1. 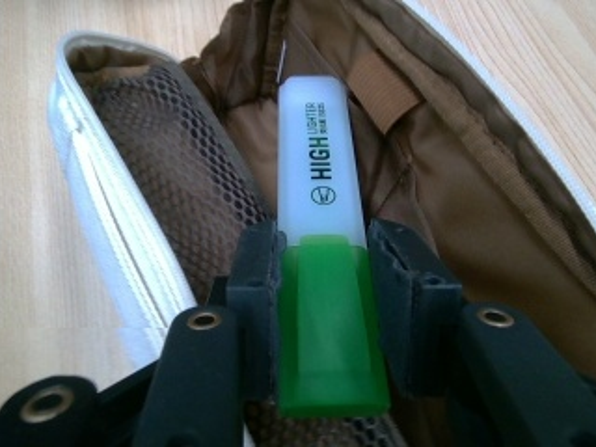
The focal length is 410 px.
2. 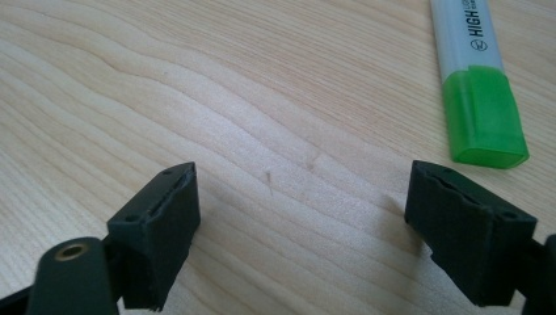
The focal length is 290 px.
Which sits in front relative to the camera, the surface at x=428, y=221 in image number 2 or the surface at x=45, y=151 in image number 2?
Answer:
the surface at x=428, y=221 in image number 2
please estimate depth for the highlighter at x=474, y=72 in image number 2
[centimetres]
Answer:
The depth is 12.2 centimetres.
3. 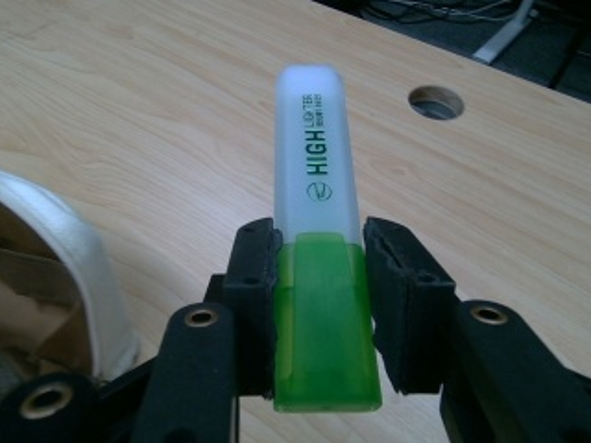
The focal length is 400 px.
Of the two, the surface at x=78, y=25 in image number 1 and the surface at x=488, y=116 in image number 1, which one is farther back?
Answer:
That would be the surface at x=78, y=25 in image number 1.
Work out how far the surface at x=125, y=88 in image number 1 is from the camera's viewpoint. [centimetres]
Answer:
Around 15.5 centimetres.
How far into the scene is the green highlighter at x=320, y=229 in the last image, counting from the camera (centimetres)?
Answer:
About 9.8 centimetres from the camera.
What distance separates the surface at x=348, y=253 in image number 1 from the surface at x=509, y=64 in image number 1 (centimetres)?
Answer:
Somewhere around 21.7 centimetres.
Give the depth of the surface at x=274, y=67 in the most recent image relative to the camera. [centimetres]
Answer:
Around 38.9 centimetres.
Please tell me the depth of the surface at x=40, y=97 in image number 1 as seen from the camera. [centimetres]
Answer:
22.7 centimetres from the camera.
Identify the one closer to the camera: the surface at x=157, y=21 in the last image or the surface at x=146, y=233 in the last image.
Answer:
That would be the surface at x=146, y=233 in the last image.
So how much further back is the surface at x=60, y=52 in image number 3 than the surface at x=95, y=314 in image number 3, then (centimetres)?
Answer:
That's about 22.7 centimetres.
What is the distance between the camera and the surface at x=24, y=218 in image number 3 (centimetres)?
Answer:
It's roughly 14.9 centimetres from the lens.
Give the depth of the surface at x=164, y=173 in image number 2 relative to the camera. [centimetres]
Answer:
The camera is 8.3 centimetres from the surface at x=164, y=173 in image number 2.
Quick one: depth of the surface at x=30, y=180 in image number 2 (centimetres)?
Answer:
Roughly 11.4 centimetres.
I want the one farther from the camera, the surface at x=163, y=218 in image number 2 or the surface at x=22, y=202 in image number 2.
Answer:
The more distant is the surface at x=22, y=202 in image number 2.
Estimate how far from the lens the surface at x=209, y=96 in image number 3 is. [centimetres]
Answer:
36.0 centimetres.
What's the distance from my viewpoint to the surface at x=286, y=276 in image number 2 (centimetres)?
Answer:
That's 9.6 centimetres.
